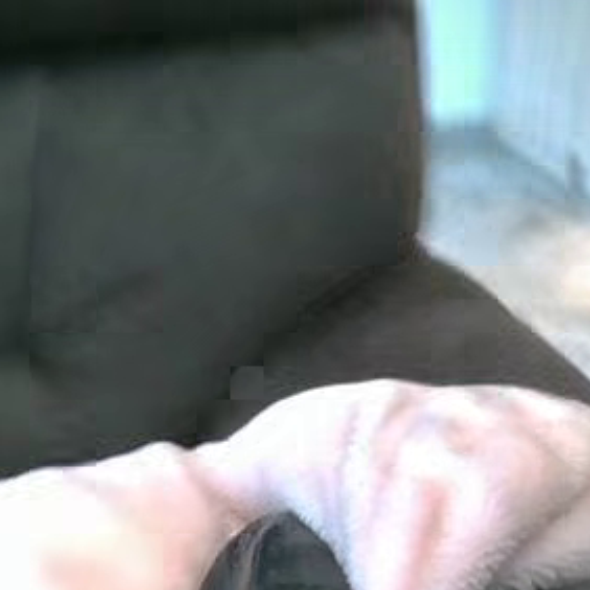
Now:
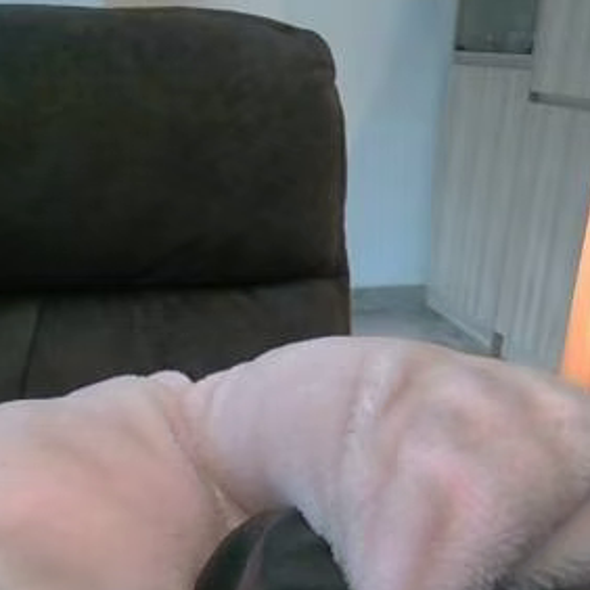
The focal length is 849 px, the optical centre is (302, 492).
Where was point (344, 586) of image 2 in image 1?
on the gripper
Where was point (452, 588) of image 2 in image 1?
moved
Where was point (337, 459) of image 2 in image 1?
moved
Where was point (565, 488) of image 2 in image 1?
on the gripper
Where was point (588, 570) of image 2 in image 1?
on the gripper
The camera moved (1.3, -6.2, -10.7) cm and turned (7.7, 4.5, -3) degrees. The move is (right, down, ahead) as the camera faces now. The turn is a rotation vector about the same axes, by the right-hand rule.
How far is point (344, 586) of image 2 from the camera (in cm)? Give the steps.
In image 1: it moves with the camera, so can't triangulate
Depth ≈ 7.0 cm
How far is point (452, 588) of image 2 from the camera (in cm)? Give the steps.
In image 1: it moved, so can't triangulate
Depth ≈ 6.8 cm
